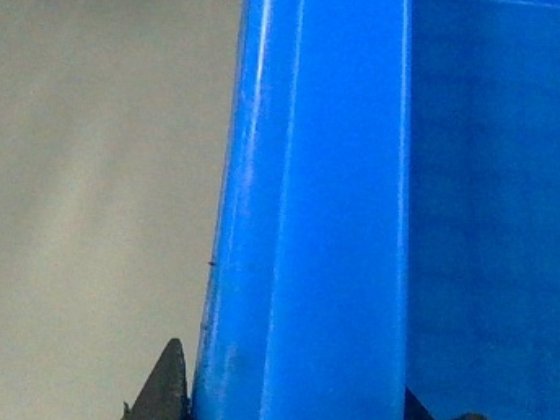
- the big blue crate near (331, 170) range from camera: 0.079 metres
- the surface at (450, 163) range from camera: 0.266 metres
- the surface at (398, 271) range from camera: 0.076 metres
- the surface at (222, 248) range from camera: 0.083 metres
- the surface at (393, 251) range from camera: 0.076 metres
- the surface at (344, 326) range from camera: 0.074 metres
